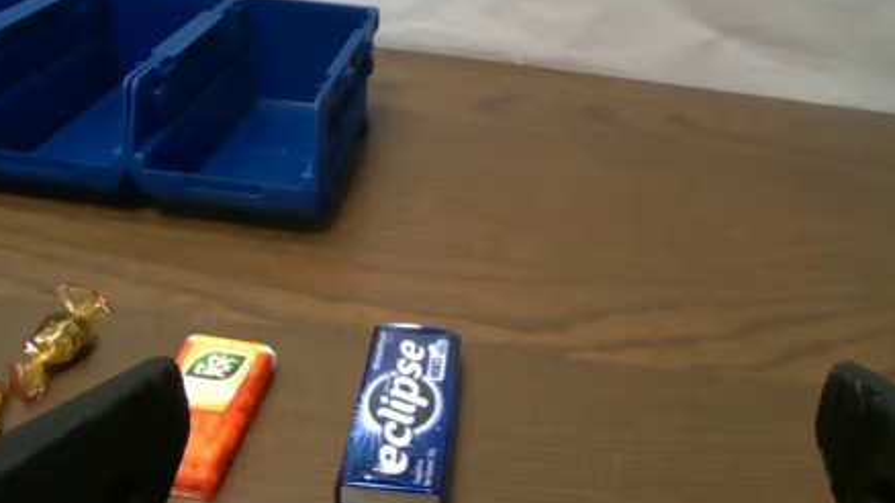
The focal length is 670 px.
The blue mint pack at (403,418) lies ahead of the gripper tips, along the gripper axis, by 4.0 inches.
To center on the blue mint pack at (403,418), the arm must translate left.
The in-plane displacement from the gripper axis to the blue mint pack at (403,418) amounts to 1.6 inches to the left and 5.2 inches down.
